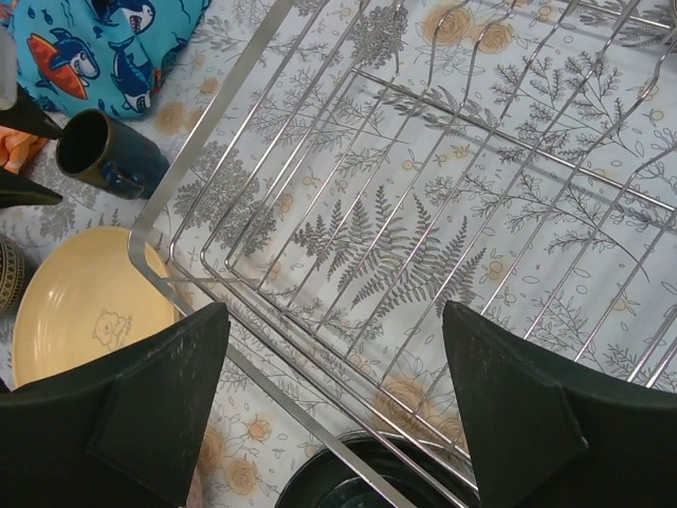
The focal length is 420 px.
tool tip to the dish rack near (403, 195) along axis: 169mm.
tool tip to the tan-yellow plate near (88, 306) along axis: 147mm.
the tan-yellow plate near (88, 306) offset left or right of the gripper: Left 251mm.
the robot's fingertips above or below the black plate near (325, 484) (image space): Above.
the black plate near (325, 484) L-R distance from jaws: Left 8mm.
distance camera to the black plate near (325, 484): 276mm.
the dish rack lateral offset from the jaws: Right 52mm.
